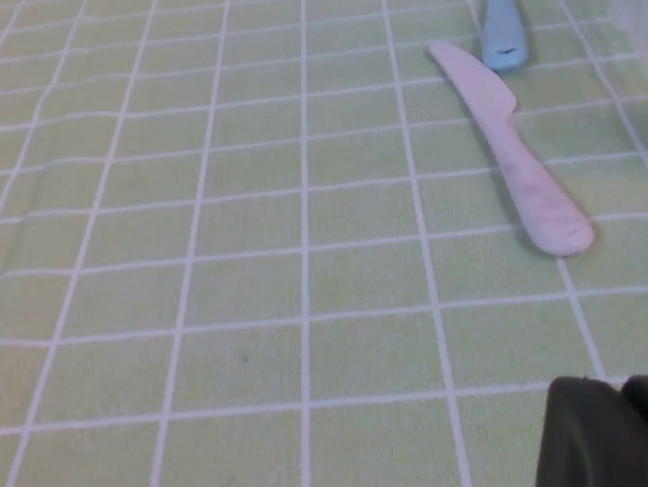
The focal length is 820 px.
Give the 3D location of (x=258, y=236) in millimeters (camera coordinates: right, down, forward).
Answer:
(-29, -3, 358)

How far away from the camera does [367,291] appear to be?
1.053 ft

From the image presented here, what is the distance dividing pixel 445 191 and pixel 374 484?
0.492 feet

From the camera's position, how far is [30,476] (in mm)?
276

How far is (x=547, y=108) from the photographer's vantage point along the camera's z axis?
1.301ft

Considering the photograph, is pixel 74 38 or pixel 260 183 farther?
pixel 74 38

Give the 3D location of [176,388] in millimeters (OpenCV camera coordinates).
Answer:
(-54, 53, 298)

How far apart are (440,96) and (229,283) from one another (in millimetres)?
158

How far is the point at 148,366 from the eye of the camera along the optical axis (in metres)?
0.308

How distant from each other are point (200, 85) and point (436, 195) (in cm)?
17.4

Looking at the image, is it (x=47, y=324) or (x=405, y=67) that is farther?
(x=405, y=67)

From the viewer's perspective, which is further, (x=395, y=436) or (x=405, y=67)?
(x=405, y=67)

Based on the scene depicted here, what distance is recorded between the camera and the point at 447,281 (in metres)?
0.318

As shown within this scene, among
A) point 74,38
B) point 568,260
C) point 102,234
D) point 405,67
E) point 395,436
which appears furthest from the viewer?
point 74,38

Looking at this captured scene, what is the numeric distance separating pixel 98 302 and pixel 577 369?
191 mm

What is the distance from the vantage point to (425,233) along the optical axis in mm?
342

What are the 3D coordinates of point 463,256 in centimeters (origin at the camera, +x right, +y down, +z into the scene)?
(5.6, 0.5, 32.8)

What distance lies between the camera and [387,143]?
0.396 m

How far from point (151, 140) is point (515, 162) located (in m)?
0.188

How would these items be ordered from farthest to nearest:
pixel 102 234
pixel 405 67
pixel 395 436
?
pixel 405 67 → pixel 102 234 → pixel 395 436

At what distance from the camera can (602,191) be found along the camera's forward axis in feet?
1.133

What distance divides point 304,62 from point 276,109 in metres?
0.049

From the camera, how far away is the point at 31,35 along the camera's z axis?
552 millimetres
